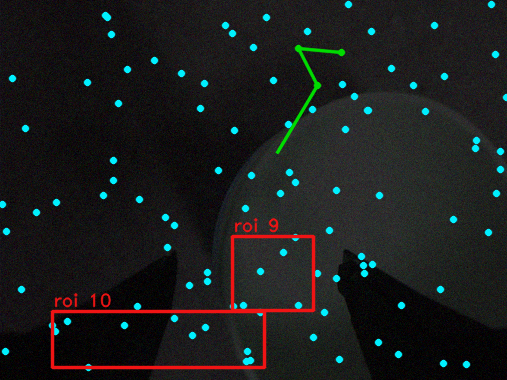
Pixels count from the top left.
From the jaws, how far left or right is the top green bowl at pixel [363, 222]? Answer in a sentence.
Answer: To be in line with the top green bowl at pixel [363, 222], the fingertips should slide 2.5 inches right.
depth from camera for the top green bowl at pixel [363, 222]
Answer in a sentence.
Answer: Looking through the camera, the top green bowl at pixel [363, 222] is about 8.7 inches away.
